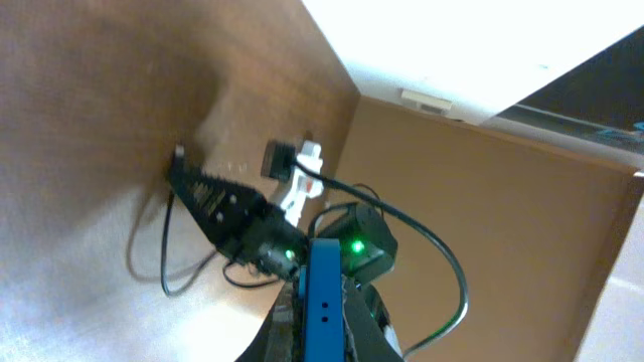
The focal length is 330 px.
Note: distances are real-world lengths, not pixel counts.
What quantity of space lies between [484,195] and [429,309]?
1.268 ft

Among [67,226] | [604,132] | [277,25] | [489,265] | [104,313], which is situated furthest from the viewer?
[489,265]

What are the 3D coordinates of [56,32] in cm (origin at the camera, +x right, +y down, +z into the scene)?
(-15.6, -8.8, 19.0)

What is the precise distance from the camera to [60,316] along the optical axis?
0.839 ft

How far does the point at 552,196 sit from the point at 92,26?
1.089 meters

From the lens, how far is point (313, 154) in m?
0.682

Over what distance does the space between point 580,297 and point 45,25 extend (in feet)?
3.924

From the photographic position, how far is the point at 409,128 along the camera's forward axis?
1033 mm

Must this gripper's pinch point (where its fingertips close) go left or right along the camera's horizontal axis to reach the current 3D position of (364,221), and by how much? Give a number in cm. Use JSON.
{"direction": "right", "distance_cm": 4.2}

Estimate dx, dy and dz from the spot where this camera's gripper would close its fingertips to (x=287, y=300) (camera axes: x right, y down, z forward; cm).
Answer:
(-0.8, -0.5, -1.7)

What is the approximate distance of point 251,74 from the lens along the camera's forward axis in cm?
40.2

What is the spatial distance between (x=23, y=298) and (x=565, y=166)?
1141 mm

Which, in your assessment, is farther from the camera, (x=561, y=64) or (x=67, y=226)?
(x=561, y=64)

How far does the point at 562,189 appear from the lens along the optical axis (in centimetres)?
92.1

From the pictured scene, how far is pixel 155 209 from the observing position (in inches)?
12.54

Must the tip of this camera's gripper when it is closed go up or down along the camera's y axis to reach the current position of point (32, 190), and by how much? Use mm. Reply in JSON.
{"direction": "up", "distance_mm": 28}

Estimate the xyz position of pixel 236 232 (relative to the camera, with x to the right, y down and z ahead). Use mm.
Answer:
(-81, 48, 306)

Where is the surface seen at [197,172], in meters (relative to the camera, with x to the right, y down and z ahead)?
(-0.121, -0.009, 0.315)

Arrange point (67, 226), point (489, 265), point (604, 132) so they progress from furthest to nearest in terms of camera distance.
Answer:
point (489, 265) > point (604, 132) > point (67, 226)

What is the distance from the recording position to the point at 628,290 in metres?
1.964

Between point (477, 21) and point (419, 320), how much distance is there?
2.936 ft

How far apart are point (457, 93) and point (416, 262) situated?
54.7 centimetres

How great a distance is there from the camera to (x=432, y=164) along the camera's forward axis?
101.3cm

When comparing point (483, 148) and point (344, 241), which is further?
point (483, 148)

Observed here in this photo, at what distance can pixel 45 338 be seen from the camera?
9.86 inches

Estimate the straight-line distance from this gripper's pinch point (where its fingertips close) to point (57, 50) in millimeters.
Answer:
217

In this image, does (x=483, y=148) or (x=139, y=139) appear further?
(x=483, y=148)
